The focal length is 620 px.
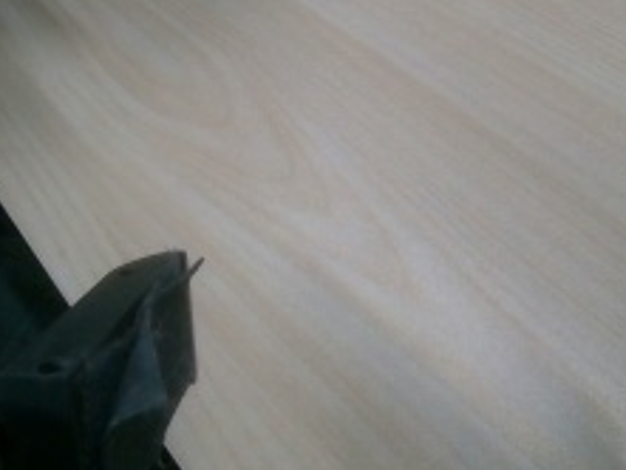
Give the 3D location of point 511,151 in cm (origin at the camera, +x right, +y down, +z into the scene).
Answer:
(5.1, -2.2, 15.6)

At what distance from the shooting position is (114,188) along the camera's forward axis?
0.585ft

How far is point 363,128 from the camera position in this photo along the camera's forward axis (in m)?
0.170

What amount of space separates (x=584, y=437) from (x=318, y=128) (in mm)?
104

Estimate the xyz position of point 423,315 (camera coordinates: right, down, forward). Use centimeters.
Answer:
(2.5, 1.8, 13.8)

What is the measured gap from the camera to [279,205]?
16.3cm

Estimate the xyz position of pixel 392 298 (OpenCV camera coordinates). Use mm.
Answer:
(19, 15, 142)

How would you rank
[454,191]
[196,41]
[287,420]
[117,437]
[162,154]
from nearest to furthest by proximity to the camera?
[117,437], [287,420], [454,191], [162,154], [196,41]

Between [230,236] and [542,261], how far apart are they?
0.077 metres

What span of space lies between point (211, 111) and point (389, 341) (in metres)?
0.091

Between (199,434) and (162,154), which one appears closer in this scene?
(199,434)

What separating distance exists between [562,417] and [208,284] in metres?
0.087

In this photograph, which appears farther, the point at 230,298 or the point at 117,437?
the point at 230,298

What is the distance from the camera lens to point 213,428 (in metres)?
0.135

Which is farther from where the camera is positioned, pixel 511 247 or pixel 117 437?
pixel 511 247

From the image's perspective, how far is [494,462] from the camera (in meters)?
0.118

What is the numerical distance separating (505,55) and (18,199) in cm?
14.6

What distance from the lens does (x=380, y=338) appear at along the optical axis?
13.7 centimetres

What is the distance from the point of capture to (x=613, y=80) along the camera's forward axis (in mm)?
161

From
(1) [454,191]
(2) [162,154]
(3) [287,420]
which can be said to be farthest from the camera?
(2) [162,154]

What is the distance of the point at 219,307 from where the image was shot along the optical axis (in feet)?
0.494

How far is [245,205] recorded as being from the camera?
165 mm

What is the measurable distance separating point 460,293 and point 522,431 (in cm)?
3.3
